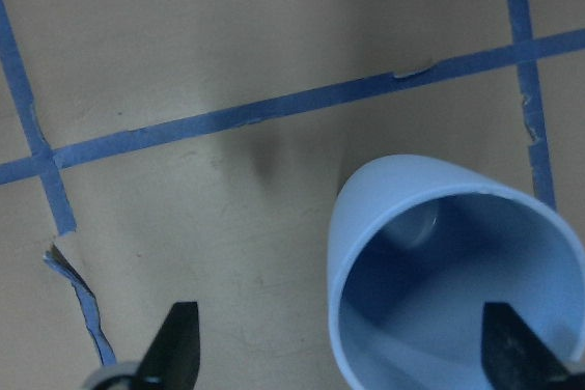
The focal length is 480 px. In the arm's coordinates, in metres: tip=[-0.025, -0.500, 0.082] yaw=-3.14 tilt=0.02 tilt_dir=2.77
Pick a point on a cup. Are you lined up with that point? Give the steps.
Cup: at (435, 240)
Going straight down, the gripper lands at: (337, 315)
Offset right in the picture ~ 0.054 m
Offset up in the picture ~ 0.000 m
Picture right, in the arm's axes = (cos(yaw), sin(yaw)) = (cos(-3.14), sin(-3.14)) = (-1.000, -0.002)
Picture up, in the arm's axes = (-sin(yaw), cos(yaw)) = (0.002, -1.000)
Move = offset right * picture right + offset up * picture up = 0.054 * (-1.000, -0.002) + 0.000 * (0.002, -1.000) = (-0.054, 0.000) m
Target = tip + move = (-0.025, -0.500) + (-0.054, 0.000) = (-0.079, -0.500) m
Distance to move = sqrt((-0.054)**2 + 0.000**2) = 0.054 m
Lined up (within 0.02 m)? 0.054 >= 0.02, so no
